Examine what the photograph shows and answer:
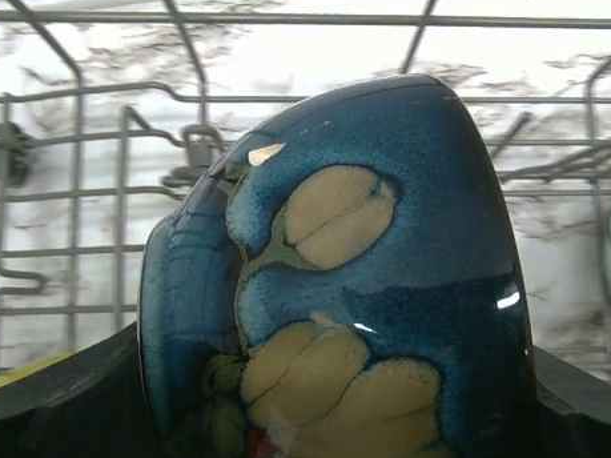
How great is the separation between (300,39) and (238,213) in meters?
0.273

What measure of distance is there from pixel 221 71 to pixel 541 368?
0.294 m

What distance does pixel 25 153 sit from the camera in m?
0.290

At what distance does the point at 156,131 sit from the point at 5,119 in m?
0.078

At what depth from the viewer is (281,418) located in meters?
0.085

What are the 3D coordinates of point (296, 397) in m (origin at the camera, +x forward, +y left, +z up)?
(0.084, 0.001, -0.027)

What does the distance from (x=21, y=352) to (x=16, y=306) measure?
0.086 ft

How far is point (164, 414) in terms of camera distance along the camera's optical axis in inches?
3.99

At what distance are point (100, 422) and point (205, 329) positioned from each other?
0.023 metres

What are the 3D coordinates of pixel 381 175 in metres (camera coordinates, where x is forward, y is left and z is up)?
(0.087, -0.013, 0.009)

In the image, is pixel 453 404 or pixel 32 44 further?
pixel 32 44

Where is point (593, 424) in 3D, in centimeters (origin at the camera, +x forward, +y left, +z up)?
(6.0, -3.5, -2.4)

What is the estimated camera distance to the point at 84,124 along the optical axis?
0.332 metres

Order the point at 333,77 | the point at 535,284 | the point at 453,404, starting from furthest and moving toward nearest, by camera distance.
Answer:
the point at 333,77 → the point at 535,284 → the point at 453,404

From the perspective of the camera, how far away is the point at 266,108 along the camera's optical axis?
0.334 m

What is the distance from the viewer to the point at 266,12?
343 millimetres

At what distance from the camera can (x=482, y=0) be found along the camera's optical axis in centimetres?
34.7

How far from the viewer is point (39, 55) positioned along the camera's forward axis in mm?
341

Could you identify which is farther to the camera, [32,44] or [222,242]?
[32,44]

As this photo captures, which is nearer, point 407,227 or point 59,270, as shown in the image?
point 407,227

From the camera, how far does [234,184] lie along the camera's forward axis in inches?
3.96

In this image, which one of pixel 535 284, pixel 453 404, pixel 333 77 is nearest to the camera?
pixel 453 404

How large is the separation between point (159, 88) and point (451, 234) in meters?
0.293
